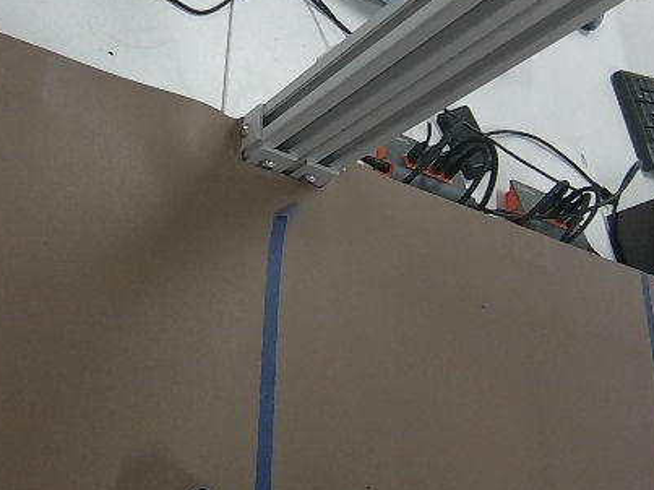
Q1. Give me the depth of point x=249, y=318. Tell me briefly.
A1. Close to 17.5 inches.

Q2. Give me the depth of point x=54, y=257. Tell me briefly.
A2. Close to 15.1 inches.

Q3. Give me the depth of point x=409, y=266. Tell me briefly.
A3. Close to 21.3 inches.

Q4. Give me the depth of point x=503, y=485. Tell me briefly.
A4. Close to 20.9 inches.

